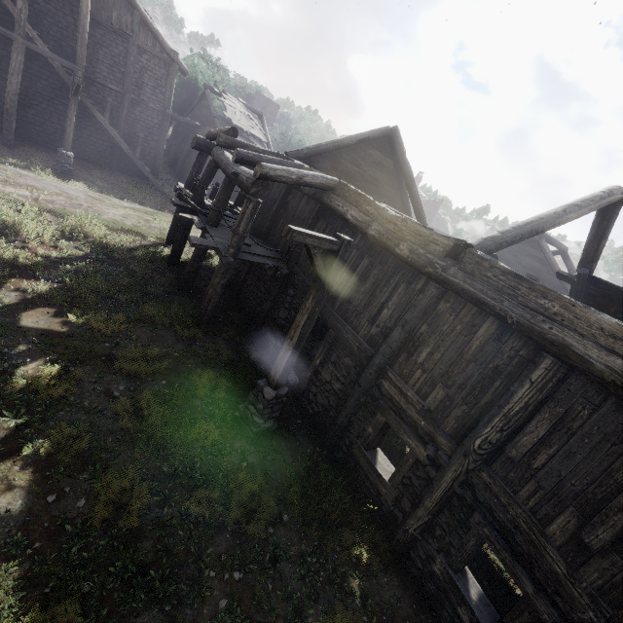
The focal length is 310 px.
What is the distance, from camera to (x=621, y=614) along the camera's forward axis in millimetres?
3773

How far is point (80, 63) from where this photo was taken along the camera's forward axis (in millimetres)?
16406

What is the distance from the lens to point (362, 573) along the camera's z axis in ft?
17.9

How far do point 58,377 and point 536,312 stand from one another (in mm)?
8779

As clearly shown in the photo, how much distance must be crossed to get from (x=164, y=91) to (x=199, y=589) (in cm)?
2624

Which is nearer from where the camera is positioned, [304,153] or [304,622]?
[304,622]

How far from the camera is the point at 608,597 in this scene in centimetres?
390

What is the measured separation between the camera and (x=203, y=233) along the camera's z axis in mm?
10609

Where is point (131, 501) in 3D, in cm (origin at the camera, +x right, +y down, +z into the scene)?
(-281, 298, 488)

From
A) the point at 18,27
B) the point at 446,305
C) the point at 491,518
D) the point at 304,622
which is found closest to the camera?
the point at 304,622

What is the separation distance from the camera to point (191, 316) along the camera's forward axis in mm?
9773

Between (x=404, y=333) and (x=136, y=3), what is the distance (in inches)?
970

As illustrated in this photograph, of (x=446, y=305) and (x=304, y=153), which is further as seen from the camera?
(x=304, y=153)

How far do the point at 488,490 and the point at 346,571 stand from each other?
2771 millimetres

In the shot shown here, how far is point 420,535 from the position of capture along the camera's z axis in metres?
5.74

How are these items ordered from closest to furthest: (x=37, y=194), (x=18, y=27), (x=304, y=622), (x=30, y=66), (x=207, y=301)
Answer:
(x=304, y=622) → (x=207, y=301) → (x=37, y=194) → (x=18, y=27) → (x=30, y=66)

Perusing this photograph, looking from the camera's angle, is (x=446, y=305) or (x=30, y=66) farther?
(x=30, y=66)

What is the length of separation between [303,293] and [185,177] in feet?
70.2

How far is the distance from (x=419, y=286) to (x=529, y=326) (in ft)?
7.27

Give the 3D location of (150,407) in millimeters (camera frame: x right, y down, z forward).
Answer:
(-3400, 2024, 6574)

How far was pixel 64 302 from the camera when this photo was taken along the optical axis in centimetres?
823

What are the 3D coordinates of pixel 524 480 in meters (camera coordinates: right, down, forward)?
(3.24, 2.58, 4.75)

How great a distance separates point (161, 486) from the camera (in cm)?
532
